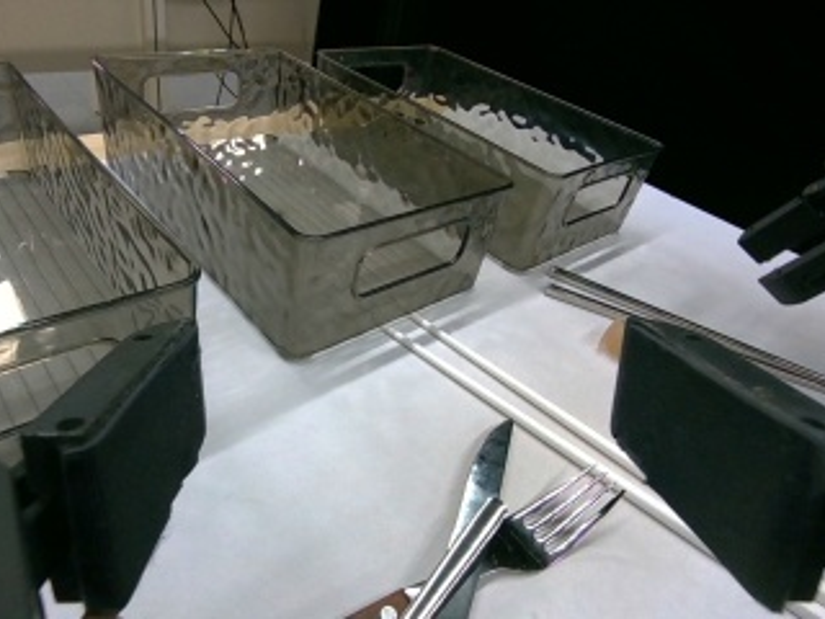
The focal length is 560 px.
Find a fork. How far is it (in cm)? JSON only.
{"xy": [519, 542], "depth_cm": 22.8}
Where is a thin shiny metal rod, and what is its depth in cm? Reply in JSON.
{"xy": [573, 290], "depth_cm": 39.1}
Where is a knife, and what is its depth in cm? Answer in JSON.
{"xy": [488, 465], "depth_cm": 25.0}
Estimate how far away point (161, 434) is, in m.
0.074
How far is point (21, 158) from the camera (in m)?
0.384
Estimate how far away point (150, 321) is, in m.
0.207
